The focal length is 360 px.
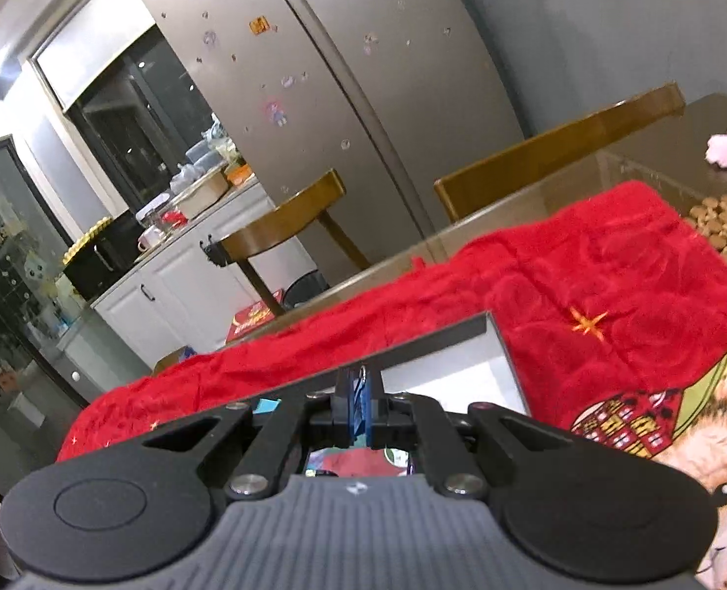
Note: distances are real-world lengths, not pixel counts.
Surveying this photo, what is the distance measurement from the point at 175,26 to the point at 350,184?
856 mm

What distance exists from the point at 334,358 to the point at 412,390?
10.3 cm

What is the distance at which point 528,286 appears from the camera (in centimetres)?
26.2

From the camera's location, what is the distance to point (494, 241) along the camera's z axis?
31.5 centimetres

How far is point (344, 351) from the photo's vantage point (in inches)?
12.72

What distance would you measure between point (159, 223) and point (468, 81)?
1.648 meters

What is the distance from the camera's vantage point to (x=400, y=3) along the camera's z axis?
36.03 inches

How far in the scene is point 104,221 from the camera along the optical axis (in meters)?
1.711

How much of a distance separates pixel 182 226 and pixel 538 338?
5.848 ft

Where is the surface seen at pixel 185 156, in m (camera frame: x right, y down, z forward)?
(-1.021, -0.794, 1.830)

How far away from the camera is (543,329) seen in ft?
0.740

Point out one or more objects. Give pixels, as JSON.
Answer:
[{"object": "darker blue binder clip", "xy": [359, 402]}]

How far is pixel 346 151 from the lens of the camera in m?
1.169

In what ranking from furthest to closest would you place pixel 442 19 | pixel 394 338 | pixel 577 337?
pixel 442 19, pixel 394 338, pixel 577 337

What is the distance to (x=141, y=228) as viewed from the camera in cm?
186.4

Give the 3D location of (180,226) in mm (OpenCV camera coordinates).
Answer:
(-925, -347, 1677)

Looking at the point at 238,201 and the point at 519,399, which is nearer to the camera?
the point at 519,399
